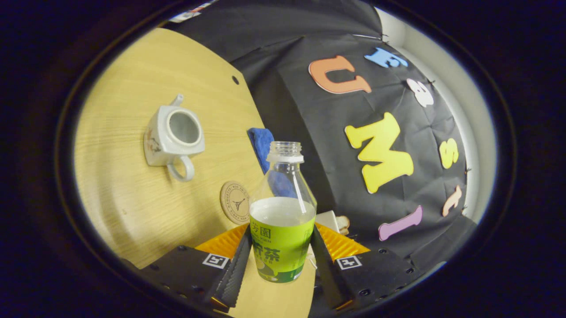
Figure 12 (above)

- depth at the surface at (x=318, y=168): 0.621 metres
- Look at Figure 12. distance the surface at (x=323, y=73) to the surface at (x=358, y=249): 0.866 metres
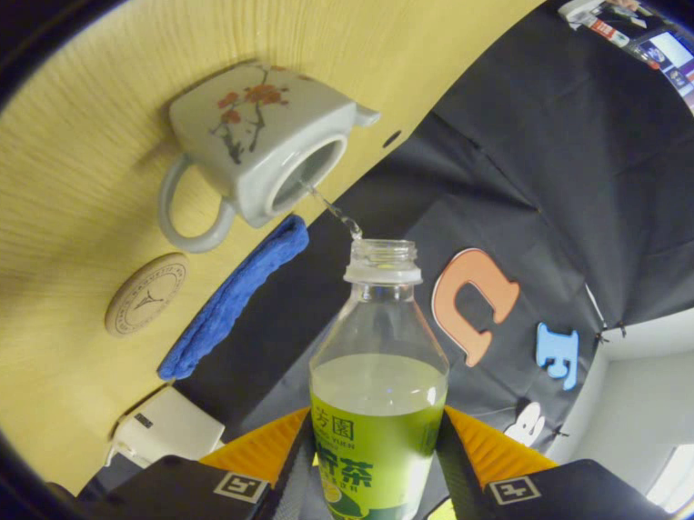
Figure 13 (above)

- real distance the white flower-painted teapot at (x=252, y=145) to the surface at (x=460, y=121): 1.049 metres
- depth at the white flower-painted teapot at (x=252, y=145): 0.091 metres
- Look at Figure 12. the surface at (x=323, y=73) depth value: 0.629 metres
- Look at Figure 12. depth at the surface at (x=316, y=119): 0.632 metres
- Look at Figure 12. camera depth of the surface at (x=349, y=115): 0.607 metres
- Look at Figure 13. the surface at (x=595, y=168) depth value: 0.638 metres
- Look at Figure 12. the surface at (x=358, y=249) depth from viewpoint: 0.072 metres
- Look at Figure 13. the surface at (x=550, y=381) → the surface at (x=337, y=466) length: 1.232 metres
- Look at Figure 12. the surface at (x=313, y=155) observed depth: 0.628 metres
